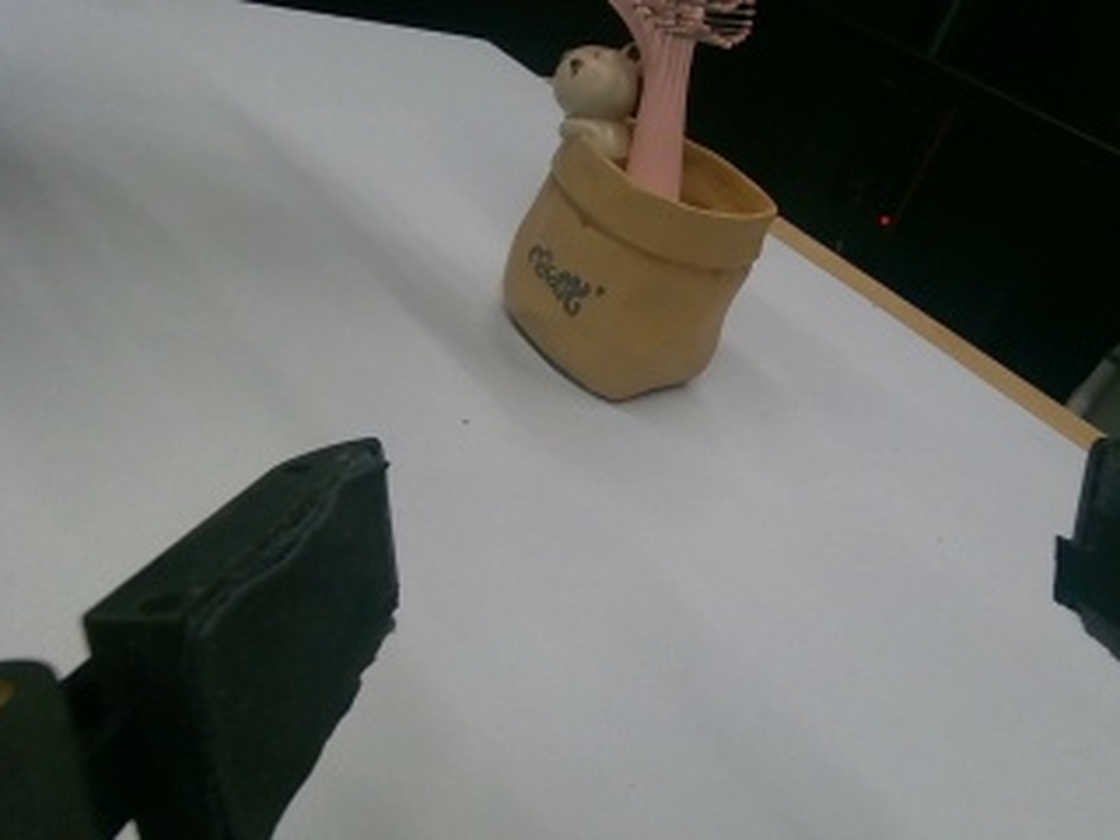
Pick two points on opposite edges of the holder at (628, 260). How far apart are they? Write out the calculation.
Physical span ≈ 7.8 cm
Opposite edges: (526, 213), (726, 306)
Span in the image = √((726 − 526)² + (306 − 213)²) = 221 px
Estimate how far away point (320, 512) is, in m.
0.073
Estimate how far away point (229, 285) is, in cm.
24.9
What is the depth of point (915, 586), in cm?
25.0
